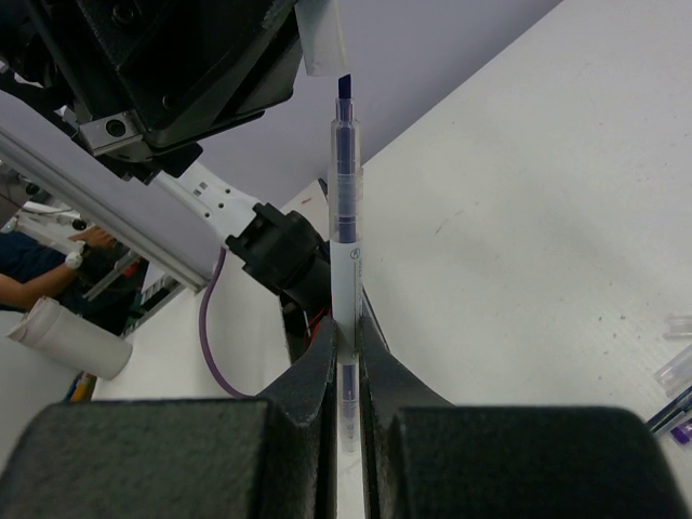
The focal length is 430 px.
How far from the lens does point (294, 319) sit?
575 mm

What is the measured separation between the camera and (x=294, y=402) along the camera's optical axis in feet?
0.250

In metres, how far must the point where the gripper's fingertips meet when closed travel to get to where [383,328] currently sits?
0.330

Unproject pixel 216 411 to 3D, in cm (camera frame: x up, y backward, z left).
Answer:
(-1.2, -3.4, 1.1)

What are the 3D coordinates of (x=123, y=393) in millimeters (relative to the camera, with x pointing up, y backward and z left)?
(-228, -756, 414)

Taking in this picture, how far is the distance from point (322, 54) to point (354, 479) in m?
0.367

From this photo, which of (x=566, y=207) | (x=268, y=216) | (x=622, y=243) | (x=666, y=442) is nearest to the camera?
(x=666, y=442)

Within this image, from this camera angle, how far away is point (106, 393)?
0.800 m

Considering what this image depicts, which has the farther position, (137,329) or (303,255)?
(137,329)

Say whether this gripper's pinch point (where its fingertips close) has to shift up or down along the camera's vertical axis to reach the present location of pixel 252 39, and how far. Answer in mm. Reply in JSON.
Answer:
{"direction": "up", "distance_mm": 71}

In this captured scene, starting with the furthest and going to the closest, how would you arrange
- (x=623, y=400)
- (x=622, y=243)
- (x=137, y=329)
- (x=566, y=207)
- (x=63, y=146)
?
(x=137, y=329) → (x=63, y=146) → (x=566, y=207) → (x=622, y=243) → (x=623, y=400)

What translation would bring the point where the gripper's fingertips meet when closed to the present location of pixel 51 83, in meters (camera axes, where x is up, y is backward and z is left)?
(0.110, -0.063, 0.152)

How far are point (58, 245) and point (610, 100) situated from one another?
1.514 metres

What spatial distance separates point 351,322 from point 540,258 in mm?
324

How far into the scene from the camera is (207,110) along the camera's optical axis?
131 mm

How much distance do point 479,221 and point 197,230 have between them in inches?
20.56

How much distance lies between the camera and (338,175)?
0.117 m

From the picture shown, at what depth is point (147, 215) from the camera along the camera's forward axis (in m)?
0.732

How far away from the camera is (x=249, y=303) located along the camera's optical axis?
2.209ft

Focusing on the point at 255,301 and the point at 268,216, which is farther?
the point at 255,301

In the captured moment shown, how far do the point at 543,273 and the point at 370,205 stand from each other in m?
0.303

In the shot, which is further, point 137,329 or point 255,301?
point 137,329

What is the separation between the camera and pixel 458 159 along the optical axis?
22.56 inches

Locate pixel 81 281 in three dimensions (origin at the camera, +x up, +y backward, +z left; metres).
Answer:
(-0.054, -1.467, 0.951)

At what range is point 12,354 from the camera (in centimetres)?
233.0

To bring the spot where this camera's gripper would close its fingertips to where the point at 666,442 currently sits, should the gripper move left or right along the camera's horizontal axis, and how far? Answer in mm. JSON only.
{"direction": "right", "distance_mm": 199}

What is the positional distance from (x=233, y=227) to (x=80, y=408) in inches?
17.43
